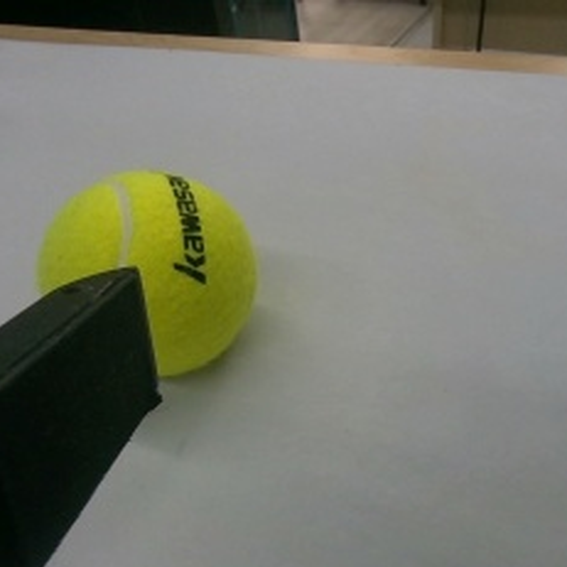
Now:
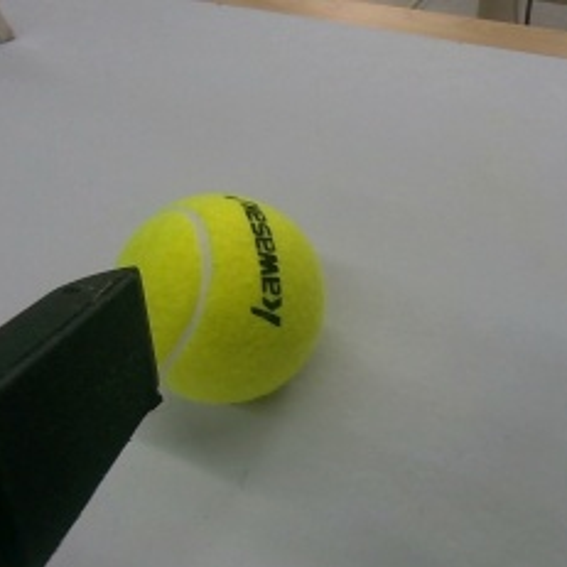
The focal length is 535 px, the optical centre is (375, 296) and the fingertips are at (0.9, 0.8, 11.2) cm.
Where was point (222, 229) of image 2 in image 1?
[143, 193]
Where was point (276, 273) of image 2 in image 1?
[198, 232]
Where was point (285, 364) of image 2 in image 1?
[215, 325]
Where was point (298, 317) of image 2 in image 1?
[223, 276]
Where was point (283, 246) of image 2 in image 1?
[206, 209]
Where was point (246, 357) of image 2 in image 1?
[172, 313]
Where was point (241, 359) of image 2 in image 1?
[167, 315]
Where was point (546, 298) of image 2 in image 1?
[483, 271]
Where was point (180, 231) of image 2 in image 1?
[102, 198]
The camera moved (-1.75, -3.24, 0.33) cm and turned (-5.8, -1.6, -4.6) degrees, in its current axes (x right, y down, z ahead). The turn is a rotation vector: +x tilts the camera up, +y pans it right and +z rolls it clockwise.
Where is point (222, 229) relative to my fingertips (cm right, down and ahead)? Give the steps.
In image 1: (143, 193)
Lens distortion: small
Corrected for the turn = (143, 193) rotated by (5.8, 1.6, 4.6) degrees = (166, 119)
Parallax in y = 119 - 229 = -110 px
Pixels from centre = 119 - 296 = -177 px
Depth = (focal length * move down - pixels from centre * move ahead) / parallax = (535 * (-3.24) - (-177) * 0.33) / (-110) = (-1733.4 - (-58.41)) / (-110) = -1674.99 / (-110) = 15.2 cm
Right of the camera = (x - centre x) * depth / focal length = (222 - 375) * 15.2 / 535 = -4.3 cm
Down from the camera = (y - centre y) * depth / focal length = (229 - 296) * 15.2 / 535 = -1.9 cm
From the fingertips = (right, down, depth) - fingertips = (-4.3, -1.9, 15.2) - (0.9, 0.8, 11.2) = (-5.2, -2.7, 4.0) cm
Between the fingers? no
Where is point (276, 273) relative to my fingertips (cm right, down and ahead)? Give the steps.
In image 1: (198, 232)
Lens distortion: small
Corrected for the turn = (198, 232) rotated by (5.8, 1.6, 4.6) degrees = (219, 163)
Parallax in y = 163 - 273 = -110 px
Pixels from centre = 163 - 296 = -133 px
Depth = (focal length * move down - pixels from centre * move ahead) / parallax = (535 * (-3.24) - (-133) * 0.33) / (-110) = (-1733.4 - (-43.89)) / (-110) = -1689.51 / (-110) = 15.4 cm
Right of the camera = (x - centre x) * depth / focal length = (276 - 375) * 15.4 / 535 = -2.8 cm
Down from the camera = (y - centre y) * depth / focal length = (273 - 296) * 15.4 / 535 = -0.7 cm
From the fingertips = (right, down, depth) - fingertips = (-2.8, -0.7, 15.4) - (0.9, 0.8, 11.2) = (-3.7, -1.5, 4.2) cm
Between the fingers? no
